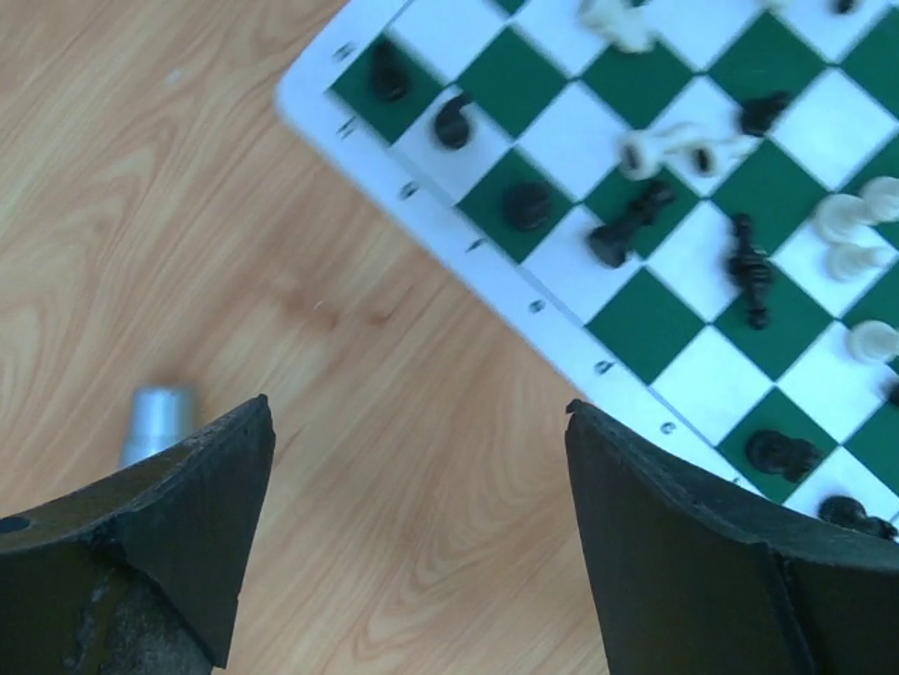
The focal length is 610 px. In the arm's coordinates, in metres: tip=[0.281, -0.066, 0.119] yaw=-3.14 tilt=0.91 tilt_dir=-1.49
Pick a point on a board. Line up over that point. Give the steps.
Board: at (892, 73)
Going straight down, the gripper lands at: (443, 389)
Gap right in the image ≈ 0.182 m
Gap up in the image ≈ 0.134 m
Image right, in the arm's axes = (cos(yaw), sin(yaw)) = (cos(-3.14), sin(-3.14)) = (-1.000, -0.002)
Image up, in the arm's axes = (-sin(yaw), cos(yaw)) = (0.002, -1.000)
Move = gap right × image right + gap up × image up = 0.182 × (-1.000, -0.002) + 0.134 × (0.002, -1.000) = (-0.182, -0.134) m
Target = tip + move = (0.281, -0.066) + (-0.182, -0.134) = (0.099, -0.200) m
Distance to move = √((-0.182)² + (-0.134)²) = 0.226 m
Lined up before the move (within 0.02 m)? 0.226 ≥ 0.02, so no
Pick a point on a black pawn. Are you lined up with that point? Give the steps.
Black pawn: at (386, 71)
Going straight down, the gripper lands at: (443, 389)
Gap right in the image ≈ -0.025 m
Gap up in the image ≈ 0.132 m
Image right, in the arm's axes = (cos(yaw), sin(yaw)) = (cos(-3.14), sin(-3.14)) = (-1.000, -0.002)
Image up, in the arm's axes = (-sin(yaw), cos(yaw)) = (0.002, -1.000)
Move = gap right × image right + gap up × image up = -0.025 × (-1.000, -0.002) + 0.132 × (0.002, -1.000) = (0.025, -0.132) m
Target = tip + move = (0.281, -0.066) + (0.025, -0.132) = (0.306, -0.198) m
Distance to move = √(0.025² + (-0.132)²) = 0.134 m
Lined up (within 0.02 m)? 0.134 ≥ 0.02, so no
